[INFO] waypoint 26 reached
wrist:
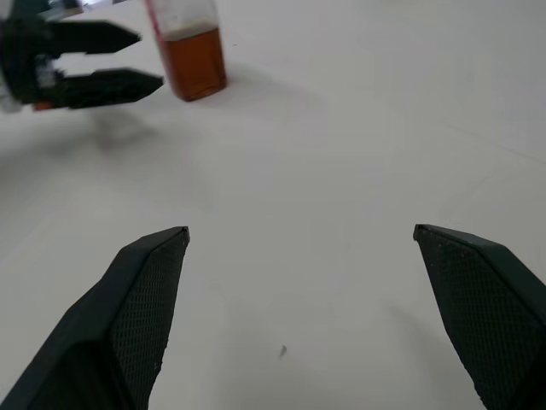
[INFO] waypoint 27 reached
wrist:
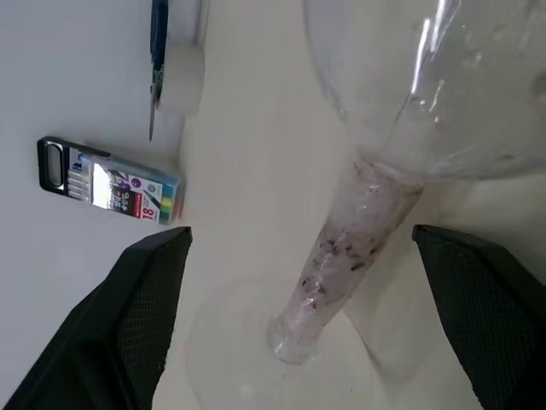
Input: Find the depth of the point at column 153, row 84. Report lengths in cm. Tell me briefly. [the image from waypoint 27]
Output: About 41.7 centimeters.
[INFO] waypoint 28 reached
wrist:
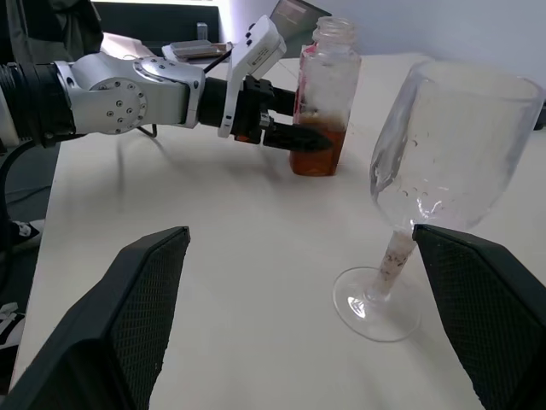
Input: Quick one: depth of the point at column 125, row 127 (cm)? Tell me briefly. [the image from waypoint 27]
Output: Looks like 45.7 centimeters.
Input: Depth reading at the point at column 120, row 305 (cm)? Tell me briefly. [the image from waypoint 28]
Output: That's 6.2 centimeters.
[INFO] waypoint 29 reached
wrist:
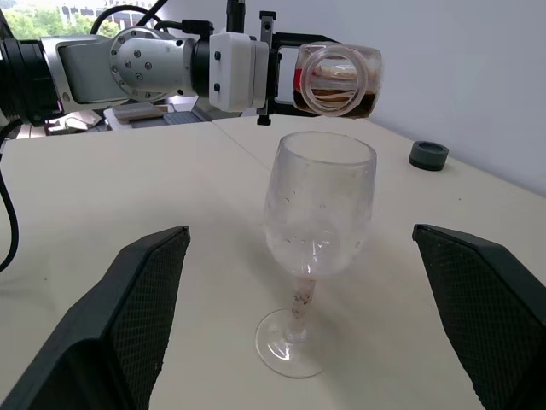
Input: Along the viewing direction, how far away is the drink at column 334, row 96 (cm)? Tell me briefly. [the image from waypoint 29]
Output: The camera is 21.5 centimeters from the drink at column 334, row 96.
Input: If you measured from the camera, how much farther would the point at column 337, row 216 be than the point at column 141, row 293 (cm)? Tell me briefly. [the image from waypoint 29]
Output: 12.3 centimeters more distance.
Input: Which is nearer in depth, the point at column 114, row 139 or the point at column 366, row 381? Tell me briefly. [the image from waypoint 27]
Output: the point at column 366, row 381
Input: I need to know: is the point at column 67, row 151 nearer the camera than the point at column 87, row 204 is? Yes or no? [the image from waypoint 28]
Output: No.
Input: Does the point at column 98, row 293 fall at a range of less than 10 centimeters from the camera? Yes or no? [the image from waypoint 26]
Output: Yes.
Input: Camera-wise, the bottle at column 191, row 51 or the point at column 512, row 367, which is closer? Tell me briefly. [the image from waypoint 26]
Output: The closer one is the point at column 512, row 367.
